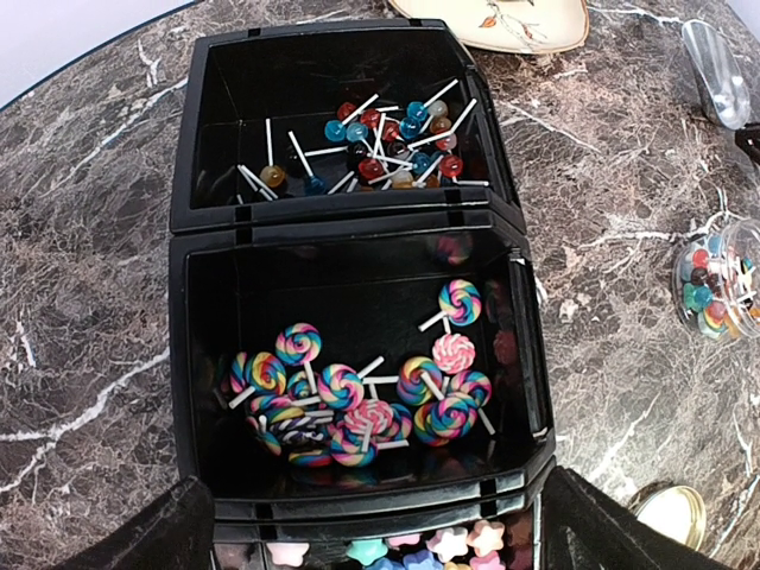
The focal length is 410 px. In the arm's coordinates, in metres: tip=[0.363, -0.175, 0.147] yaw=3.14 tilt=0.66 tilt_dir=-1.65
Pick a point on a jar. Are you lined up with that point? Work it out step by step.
Jar: at (716, 279)
Spot straight below the gripper: (366, 444)
Gap right in the picture ≈ 0.254 m
Gap up in the picture ≈ 0.082 m
Picture right, in the arm's axes = (cos(yaw), sin(yaw)) = (cos(3.14), sin(3.14)) = (-1.000, 0.002)
Picture up, in the arm's axes = (-sin(yaw), cos(yaw)) = (-0.002, -1.000)
Move = gap right * picture right + gap up * picture up = 0.254 * (-1.000, 0.002) + 0.082 * (-0.002, -1.000) = (-0.254, -0.081) m
Goal = tip + move = (0.363, -0.175) + (-0.254, -0.081) = (0.109, -0.256) m
Distance to move = sqrt((-0.254)^2 + (-0.081)^2) = 0.267 m
Lined up (within 0.02 m)? 0.267 >= 0.02, so no
